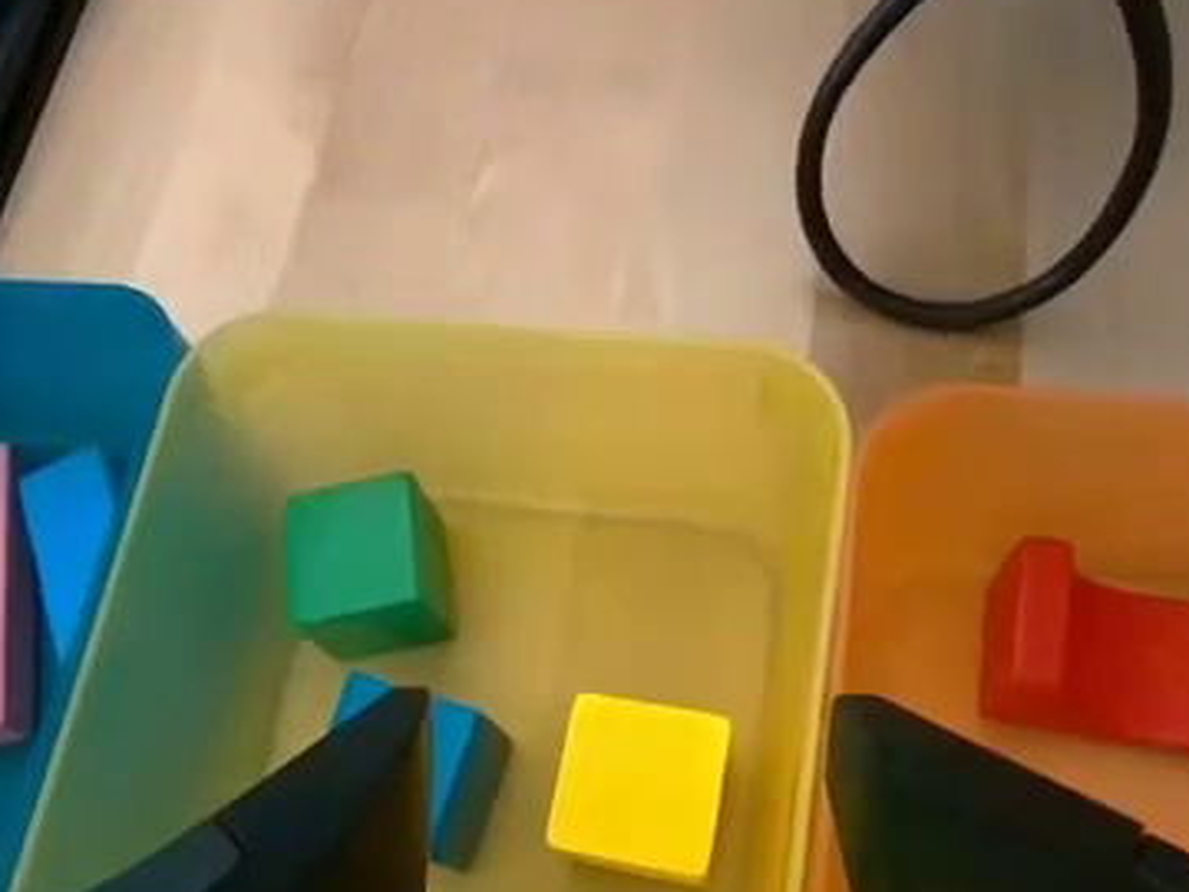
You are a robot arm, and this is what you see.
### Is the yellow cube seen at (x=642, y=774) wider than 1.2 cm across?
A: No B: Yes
B

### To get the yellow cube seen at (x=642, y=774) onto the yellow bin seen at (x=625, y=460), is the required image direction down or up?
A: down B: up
B

